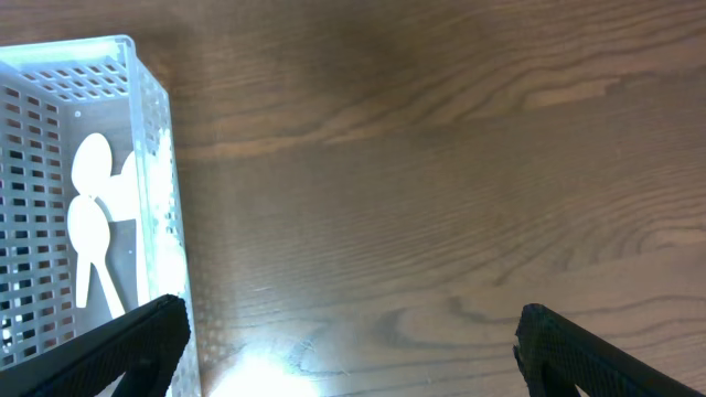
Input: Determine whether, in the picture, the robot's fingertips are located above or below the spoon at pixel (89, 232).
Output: Below.
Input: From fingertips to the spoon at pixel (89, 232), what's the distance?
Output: 35.0 cm.
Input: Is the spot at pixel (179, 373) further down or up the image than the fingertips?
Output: Down.
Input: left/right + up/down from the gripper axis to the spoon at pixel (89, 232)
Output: Left by 25.1 cm, down by 10.1 cm.
